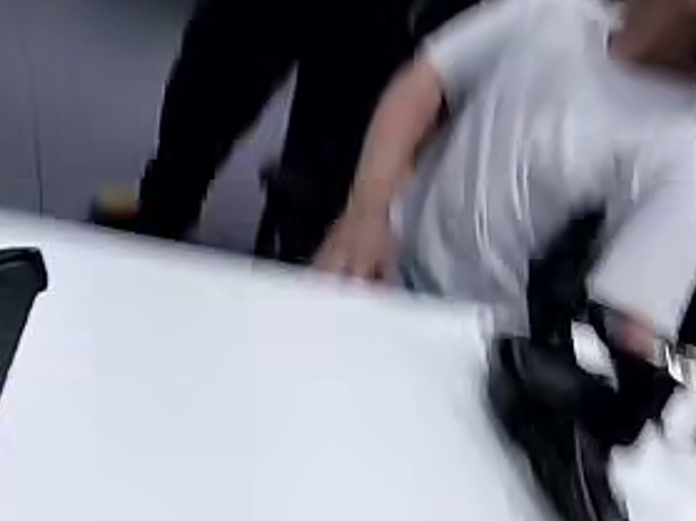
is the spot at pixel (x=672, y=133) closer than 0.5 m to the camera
no
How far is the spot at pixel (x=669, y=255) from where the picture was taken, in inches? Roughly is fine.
approx. 32 in
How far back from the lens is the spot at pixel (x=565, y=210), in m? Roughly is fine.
approx. 0.85 m
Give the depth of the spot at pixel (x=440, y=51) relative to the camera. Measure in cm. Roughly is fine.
approx. 92 cm
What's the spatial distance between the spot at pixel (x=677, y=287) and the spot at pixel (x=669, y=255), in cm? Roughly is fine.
approx. 4 cm
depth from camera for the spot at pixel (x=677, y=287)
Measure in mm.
approx. 808 mm
